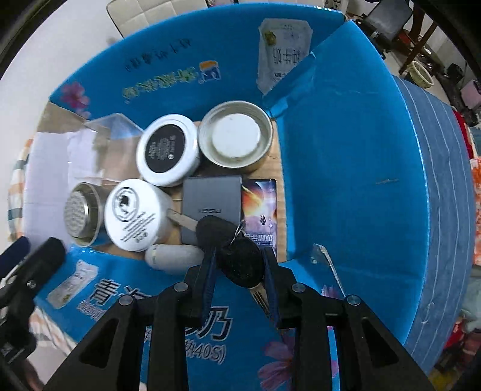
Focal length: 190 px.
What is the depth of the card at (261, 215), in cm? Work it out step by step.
True size ≈ 2.2 cm
Edges: (243, 215), (276, 215)
Size in the image = 276 - 243 = 33 px
Depth = focal length * true size / size in the image = 190 * 2.2 / 33 = 12.7 cm
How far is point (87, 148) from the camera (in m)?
0.171
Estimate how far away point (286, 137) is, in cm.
15.6
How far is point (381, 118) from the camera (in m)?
0.070
